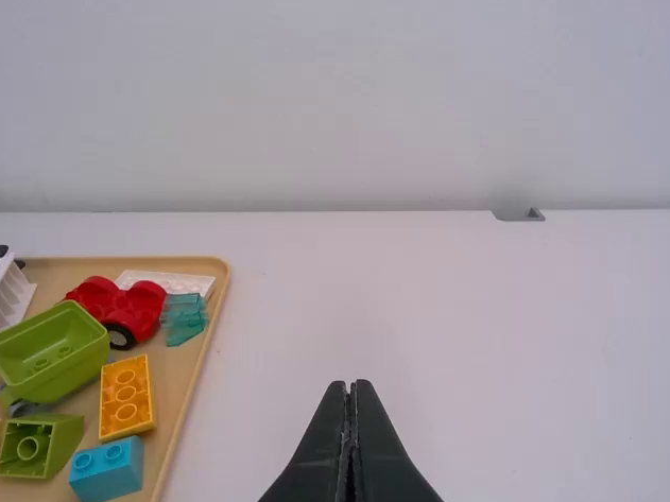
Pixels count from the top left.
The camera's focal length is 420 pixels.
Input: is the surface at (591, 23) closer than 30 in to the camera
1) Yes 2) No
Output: 1
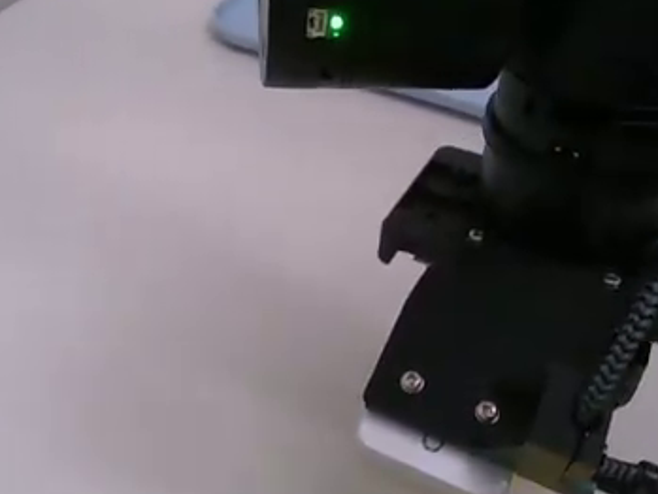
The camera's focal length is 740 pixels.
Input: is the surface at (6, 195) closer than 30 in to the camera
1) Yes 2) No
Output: 1
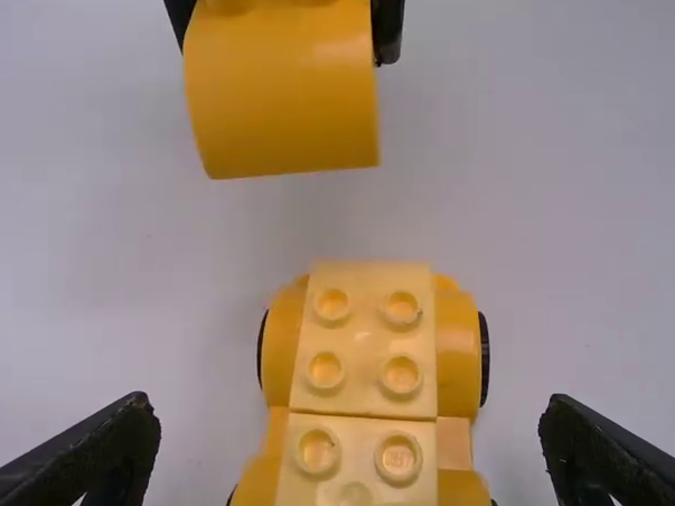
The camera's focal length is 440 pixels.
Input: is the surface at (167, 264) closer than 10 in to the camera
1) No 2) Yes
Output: 2
